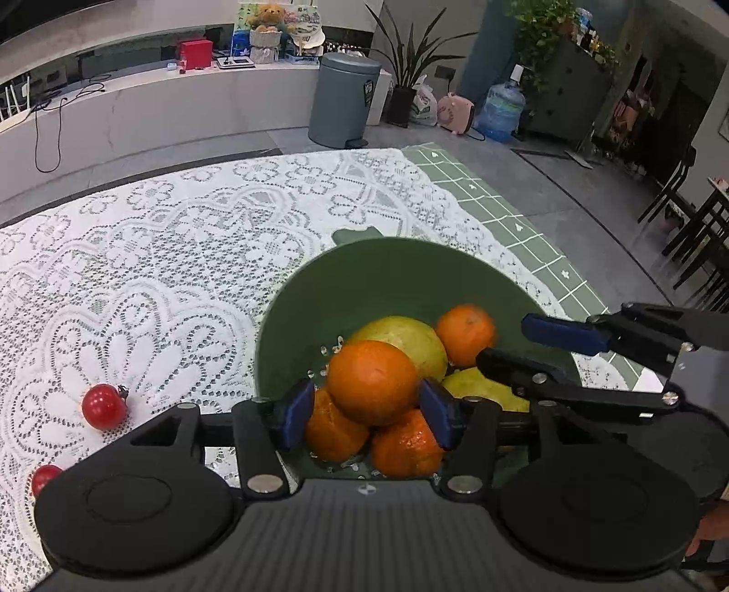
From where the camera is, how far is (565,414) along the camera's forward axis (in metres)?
0.085

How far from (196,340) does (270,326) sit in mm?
104

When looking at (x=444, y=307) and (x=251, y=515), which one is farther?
(x=444, y=307)

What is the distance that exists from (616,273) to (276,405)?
5.749 ft

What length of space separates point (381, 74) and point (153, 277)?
1582 mm

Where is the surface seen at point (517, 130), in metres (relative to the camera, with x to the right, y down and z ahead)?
(1.040, -1.200, 1.952)

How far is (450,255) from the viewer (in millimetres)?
234

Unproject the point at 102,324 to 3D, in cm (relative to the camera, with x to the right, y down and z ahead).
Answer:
(-21.4, 1.7, 21.5)

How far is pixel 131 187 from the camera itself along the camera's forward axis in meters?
0.326

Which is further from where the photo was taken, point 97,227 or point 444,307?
point 97,227

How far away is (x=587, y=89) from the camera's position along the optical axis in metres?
2.022

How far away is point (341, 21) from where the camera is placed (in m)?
1.257

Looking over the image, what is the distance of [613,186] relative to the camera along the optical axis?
2.399 meters

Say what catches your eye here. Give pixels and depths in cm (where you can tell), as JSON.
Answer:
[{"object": "white lace cloth", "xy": [182, 255]}, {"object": "top orange", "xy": [372, 383], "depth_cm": 14.5}, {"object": "green bowl", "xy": [387, 269], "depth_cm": 23.3}]

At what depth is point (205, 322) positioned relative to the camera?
24.3cm

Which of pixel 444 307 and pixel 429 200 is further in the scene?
pixel 429 200

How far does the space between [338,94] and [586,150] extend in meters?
2.937

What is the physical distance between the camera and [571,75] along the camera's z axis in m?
1.827
